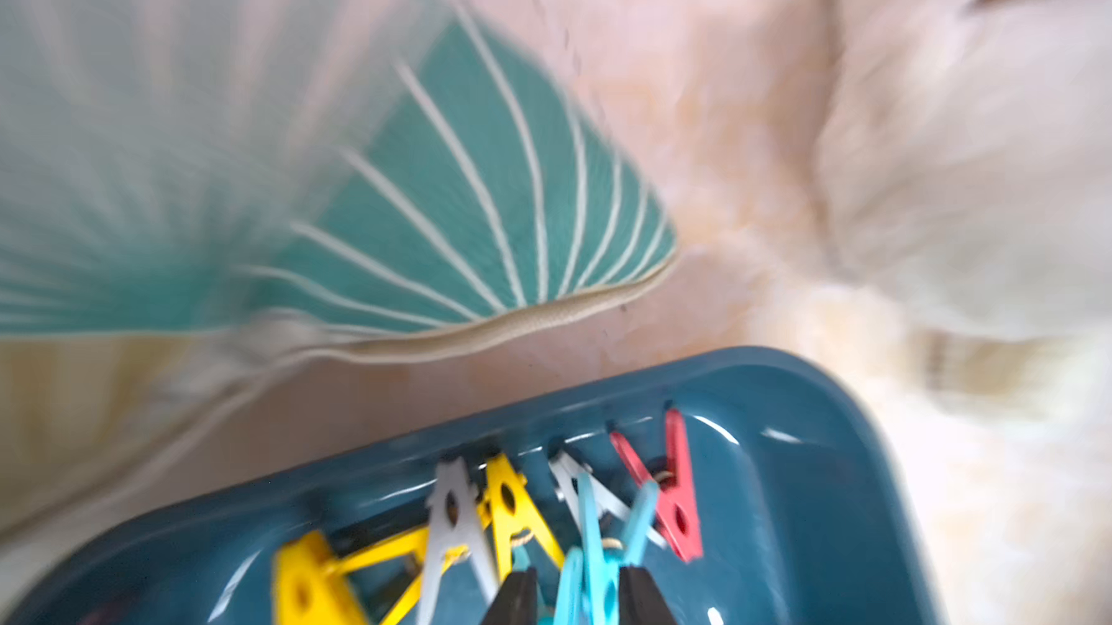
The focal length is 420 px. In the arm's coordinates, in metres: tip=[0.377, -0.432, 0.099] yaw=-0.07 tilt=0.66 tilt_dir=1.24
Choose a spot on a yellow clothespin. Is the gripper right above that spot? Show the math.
Yellow clothespin: pixel (515, 515)
Spot straight below the gripper: (538, 525)
Error right in the image ≈ -0.009 m
Error up in the image ≈ 0.003 m
Image right, in the arm's axes = (cos(yaw), sin(yaw)) = (cos(-0.07), sin(-0.07)) = (0.998, -0.070)
Image up, in the arm's axes = (-sin(yaw), cos(yaw)) = (0.070, 0.998)
Move = error right × image right + error up × image up = -0.009 × (0.998, -0.070) + 0.003 × (0.070, 0.998) = (-0.009, 0.004) m
Goal = tip + move = (0.377, -0.432) + (-0.009, 0.004) = (0.368, -0.428) m
Length of the move = √((-0.009)² + 0.004²) = 0.010 m
Lined up (within 0.02 m)? 0.010 < 0.02, so yes
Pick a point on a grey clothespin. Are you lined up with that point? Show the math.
Grey clothespin: pixel (450, 535)
Spot straight below the gripper: (538, 525)
Error right in the image ≈ -0.032 m
Error up in the image ≈ 0.000 m
Image right, in the arm's axes = (cos(yaw), sin(yaw)) = (cos(-0.07), sin(-0.07)) = (0.998, -0.070)
Image up, in the arm's axes = (-sin(yaw), cos(yaw)) = (0.070, 0.998)
Move = error right × image right + error up × image up = -0.032 × (0.998, -0.070) + 0.000 × (0.070, 0.998) = (-0.032, 0.002) m
Goal = tip + move = (0.377, -0.432) + (-0.032, 0.002) = (0.345, -0.430) m
Length of the move = √((-0.032)² + 0.002²) = 0.032 m
Lined up (within 0.02 m)? 0.032 ≥ 0.02, so no
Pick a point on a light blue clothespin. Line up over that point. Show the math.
Light blue clothespin: pixel (602, 561)
Spot straight below the gripper: (538, 525)
Error right in the image ≈ 0.022 m
Error up in the image ≈ -0.011 m
Image right, in the arm's axes = (cos(yaw), sin(yaw)) = (cos(-0.07), sin(-0.07)) = (0.998, -0.070)
Image up, in the arm's axes = (-sin(yaw), cos(yaw)) = (0.070, 0.998)
Move = error right × image right + error up × image up = 0.022 × (0.998, -0.070) + (-0.011) × (0.070, 0.998) = (0.021, -0.013) m
Goal = tip + move = (0.377, -0.432) + (0.021, -0.013) = (0.398, -0.445) m
Length of the move = √(0.021² + (-0.013)²) = 0.025 m
Lined up before the move (within 0.02 m)? 0.025 ≥ 0.02, so no
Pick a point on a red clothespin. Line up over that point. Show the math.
Red clothespin: pixel (677, 515)
Spot straight below the gripper: (538, 525)
Error right in the image ≈ 0.059 m
Error up in the image ≈ 0.000 m
Image right, in the arm's axes = (cos(yaw), sin(yaw)) = (cos(-0.07), sin(-0.07)) = (0.998, -0.070)
Image up, in the arm's axes = (-sin(yaw), cos(yaw)) = (0.070, 0.998)
Move = error right × image right + error up × image up = 0.059 × (0.998, -0.070) + 0.000 × (0.070, 0.998) = (0.059, -0.004) m
Goal = tip + move = (0.377, -0.432) + (0.059, -0.004) = (0.436, -0.436) m
Length of the move = √(0.059² + (-0.004)²) = 0.059 m
Lined up before the move (within 0.02 m)? 0.059 ≥ 0.02, so no
